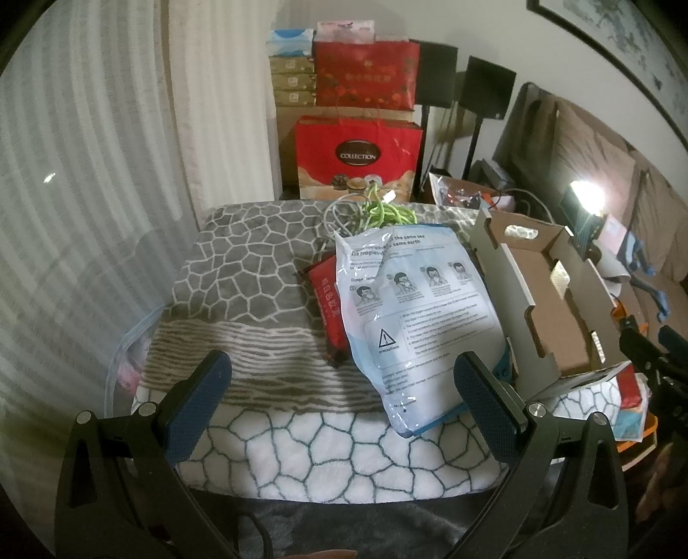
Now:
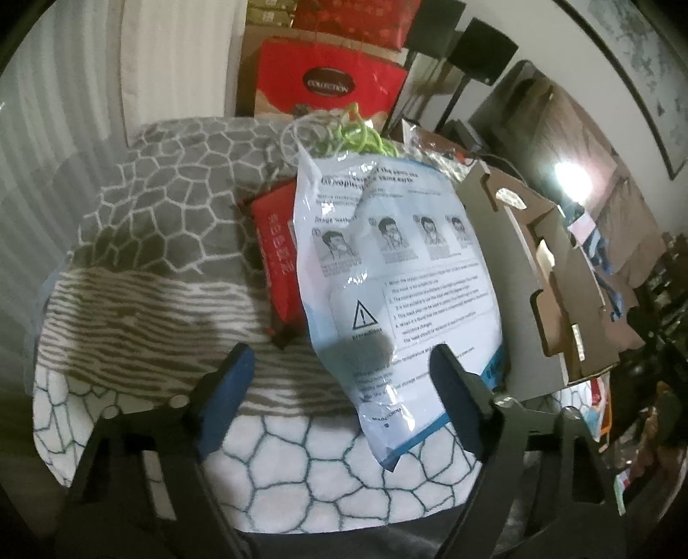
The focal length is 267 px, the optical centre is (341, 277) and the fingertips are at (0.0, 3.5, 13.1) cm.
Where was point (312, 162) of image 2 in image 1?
[344, 242]
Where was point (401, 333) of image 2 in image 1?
[413, 348]
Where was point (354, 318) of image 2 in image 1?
[379, 340]
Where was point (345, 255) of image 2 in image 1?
[372, 300]
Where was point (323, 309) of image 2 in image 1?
[360, 337]
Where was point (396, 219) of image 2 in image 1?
[406, 273]
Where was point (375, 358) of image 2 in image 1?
[395, 365]
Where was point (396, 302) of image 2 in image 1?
[408, 327]
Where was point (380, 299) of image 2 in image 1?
[397, 327]
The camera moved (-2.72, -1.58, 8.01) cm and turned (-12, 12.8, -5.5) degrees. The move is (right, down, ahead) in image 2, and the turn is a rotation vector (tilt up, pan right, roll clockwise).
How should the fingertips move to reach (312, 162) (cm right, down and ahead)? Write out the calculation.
Match in image 1: (344, 242)
Lens distortion: too large to triangulate
Depth by eye ~ 14.6 cm
Right of the camera ~ -1.7 cm
Down from the camera ~ -6.8 cm
Offset = (right, down, depth) - fingertips = (-1.7, -6.8, 14.6) - (0.0, 3.5, 13.1) = (-1.7, -10.3, 1.5) cm
Between the fingers? no
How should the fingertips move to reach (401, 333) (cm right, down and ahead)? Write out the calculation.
Match in image 1: (413, 348)
Lens distortion: small
Corrected for the turn = (413, 348) rotated by (12, -12.8, 5.5) degrees = (346, 292)
Shift in x = 346 - 401 = -55 px
Pixels from centre = 346 - 341 = 5 px
Depth = (focal length * move right - pixels from centre * move ahead) / shift = (267 * (-2.72) - 5 * 8.01) / (-55) = (-726.24 - 40.05) / (-55) = -766.29 / (-55) = 13.9 cm
Right of the camera = (x - centre x) * depth / focal length = (401 - 341) * 13.9 / 267 = 3.1 cm
Down from the camera = (y - centre y) * depth / focal length = (333 - 277) * 13.9 / 267 = 2.9 cm
Offset = (right, down, depth) - fingertips = (3.1, 2.9, 13.9) - (0.0, 3.5, 13.1) = (3.1, -0.6, 0.8) cm
Between the fingers? maybe
